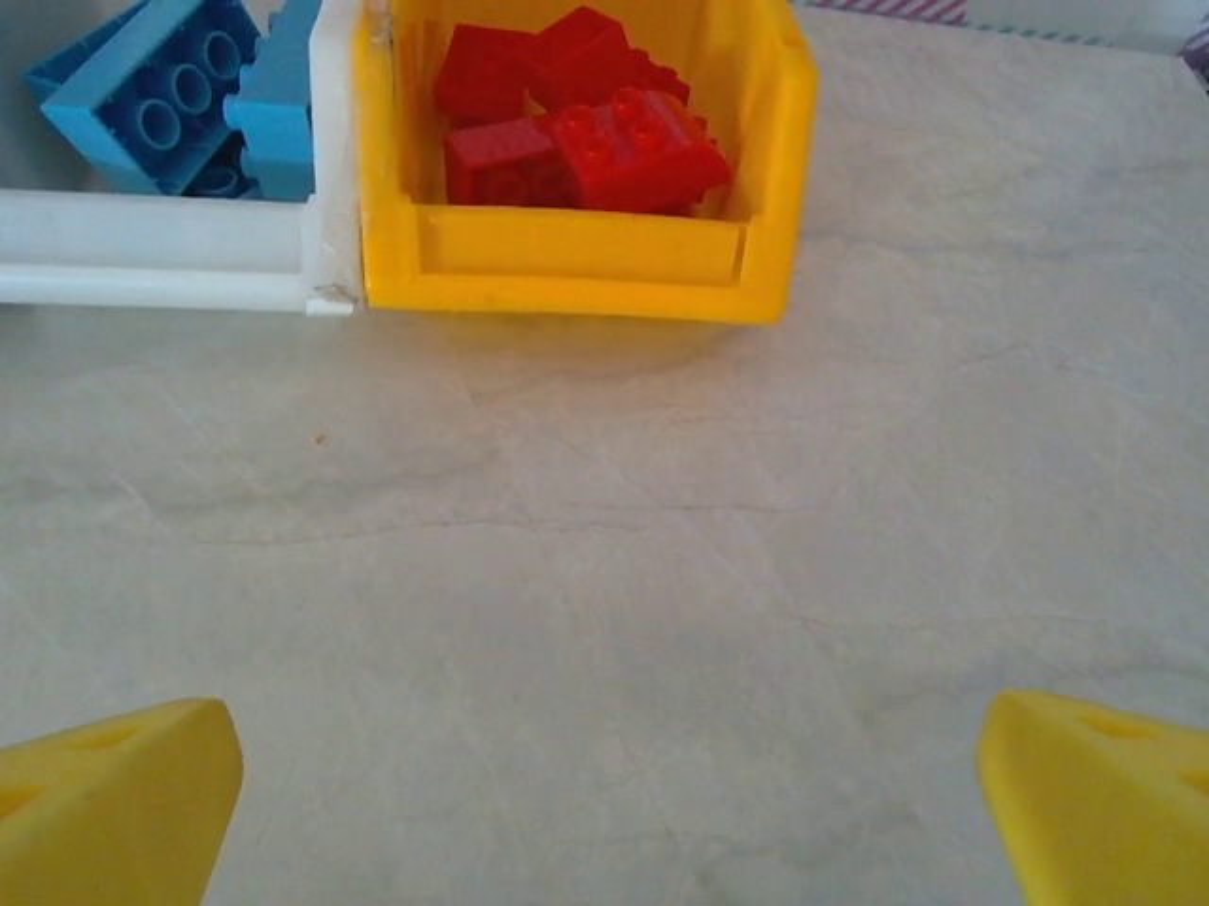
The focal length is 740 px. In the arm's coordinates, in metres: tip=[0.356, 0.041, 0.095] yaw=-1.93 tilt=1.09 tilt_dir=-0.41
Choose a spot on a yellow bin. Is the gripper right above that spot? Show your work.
Yellow bin: pixel (567, 265)
Spot straight below the gripper: (567, 842)
Error right in the picture ≈ -0.005 m
Error up in the picture ≈ 0.137 m
Picture right, in the arm's axes = (cos(yaw), sin(yaw)) = (cos(-1.93), sin(-1.93)) = (-0.352, -0.936)
Picture up, in the arm's axes = (-sin(yaw), cos(yaw)) = (0.936, -0.352)
Move = error right × picture right + error up × picture up = -0.005 × (-0.352, -0.936) + 0.137 × (0.936, -0.352) = (0.130, -0.044) m
Goal = tip + move = (0.356, 0.041) + (0.130, -0.044) = (0.486, -0.003) m
Distance to move = √(0.130² + (-0.044)²) = 0.137 m
Lined up (within 0.02 m)? 0.137 ≥ 0.02, so no
